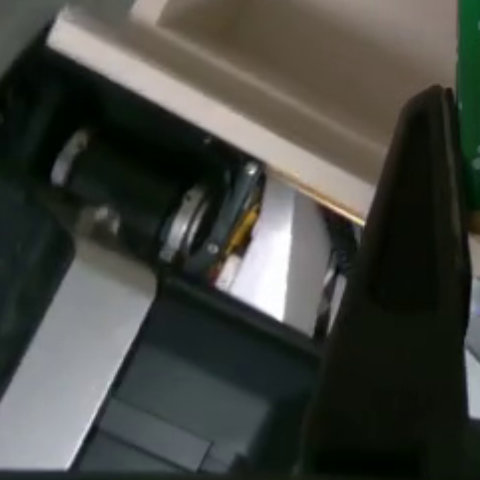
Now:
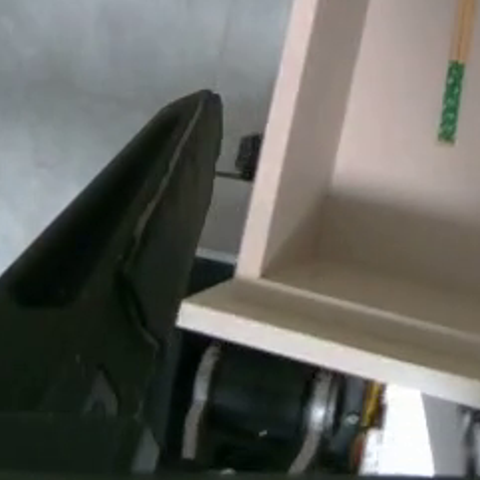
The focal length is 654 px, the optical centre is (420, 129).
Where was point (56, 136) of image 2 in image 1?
out of view
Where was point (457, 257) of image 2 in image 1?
[374, 87]
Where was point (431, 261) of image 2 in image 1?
[346, 84]
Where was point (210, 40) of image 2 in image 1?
out of view
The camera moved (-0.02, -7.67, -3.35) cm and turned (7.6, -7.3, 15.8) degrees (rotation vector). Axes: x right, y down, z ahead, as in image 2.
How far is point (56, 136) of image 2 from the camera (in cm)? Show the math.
In image 1: out of view, so can't triangulate
Estimated depth ≈ 103.8 cm
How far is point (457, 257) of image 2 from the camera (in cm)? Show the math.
In image 1: (374, 87)
Lens distortion: small
Without the rotation = (374, 87) rotated by (-7.6, 7.3, -15.8) degrees = (459, 176)
Shift in y = 176 - 257 = -81 px
Pixels from centre = 176 - 129 = 47 px
Depth = (focal length · move down - pixels from centre · move ahead) / shift = (654 · (-7.67) - 47 · (-3.35)) / (-81) = (-5016.18 - (-157.45)) / (-81) = -4858.73 / (-81) = 60.0 cm
